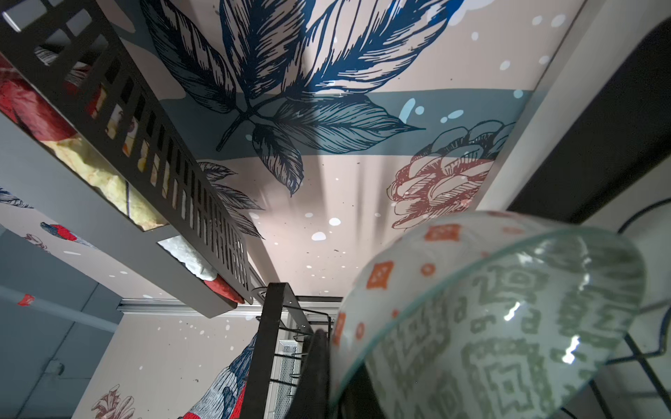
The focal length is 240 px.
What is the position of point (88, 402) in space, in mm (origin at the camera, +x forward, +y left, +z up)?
(655, 685, -509)

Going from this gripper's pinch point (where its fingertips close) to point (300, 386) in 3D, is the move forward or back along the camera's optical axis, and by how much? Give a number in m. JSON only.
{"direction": "back", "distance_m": 0.028}

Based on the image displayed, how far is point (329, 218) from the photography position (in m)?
0.45

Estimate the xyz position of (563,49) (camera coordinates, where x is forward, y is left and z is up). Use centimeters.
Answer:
(20.6, -20.2, 12.9)

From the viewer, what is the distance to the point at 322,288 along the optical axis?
2.247 feet

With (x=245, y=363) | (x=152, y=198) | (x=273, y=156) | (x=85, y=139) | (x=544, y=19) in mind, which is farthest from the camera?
(x=245, y=363)

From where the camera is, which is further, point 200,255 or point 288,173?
point 288,173

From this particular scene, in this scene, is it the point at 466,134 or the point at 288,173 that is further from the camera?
the point at 288,173

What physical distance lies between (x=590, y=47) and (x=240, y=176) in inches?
15.63

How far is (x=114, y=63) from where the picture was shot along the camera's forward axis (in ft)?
0.59

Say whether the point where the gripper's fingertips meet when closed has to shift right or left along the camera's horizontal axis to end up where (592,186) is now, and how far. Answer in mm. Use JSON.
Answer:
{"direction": "right", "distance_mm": 141}

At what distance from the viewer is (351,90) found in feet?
0.87

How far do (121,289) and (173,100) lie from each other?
757mm

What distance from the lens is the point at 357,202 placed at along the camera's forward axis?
1.336 ft

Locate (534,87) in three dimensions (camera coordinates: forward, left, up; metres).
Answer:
(0.241, -0.205, 0.114)

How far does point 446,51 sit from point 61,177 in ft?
1.03

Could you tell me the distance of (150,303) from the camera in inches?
30.90

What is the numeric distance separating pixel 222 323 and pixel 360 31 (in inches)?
32.54

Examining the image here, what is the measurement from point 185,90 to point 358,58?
8.00 inches

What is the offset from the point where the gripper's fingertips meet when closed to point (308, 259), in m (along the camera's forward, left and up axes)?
(0.474, 0.062, -0.068)

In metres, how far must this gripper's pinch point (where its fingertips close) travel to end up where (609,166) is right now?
0.16

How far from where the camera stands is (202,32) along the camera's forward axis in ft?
0.76

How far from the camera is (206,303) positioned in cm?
29.9

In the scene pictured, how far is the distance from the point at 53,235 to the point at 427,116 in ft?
2.67

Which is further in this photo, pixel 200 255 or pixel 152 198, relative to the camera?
pixel 200 255

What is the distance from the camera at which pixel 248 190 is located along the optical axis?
40.1cm

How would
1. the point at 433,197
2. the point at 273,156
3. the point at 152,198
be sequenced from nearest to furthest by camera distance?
the point at 152,198 → the point at 273,156 → the point at 433,197
